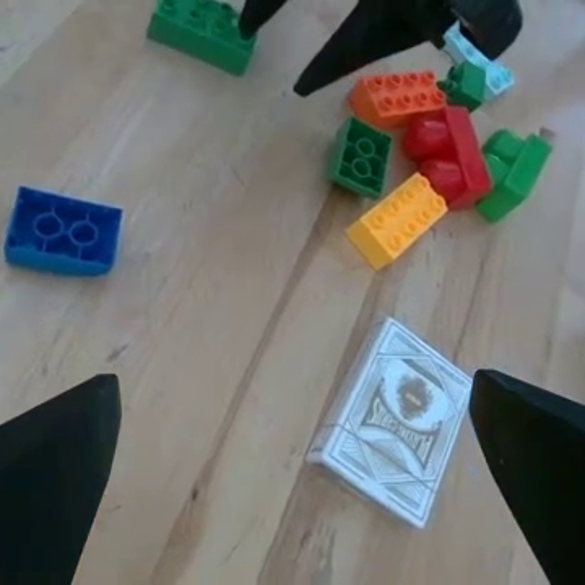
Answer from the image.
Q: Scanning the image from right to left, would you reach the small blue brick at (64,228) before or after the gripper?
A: after
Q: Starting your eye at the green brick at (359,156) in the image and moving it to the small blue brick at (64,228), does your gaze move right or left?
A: left
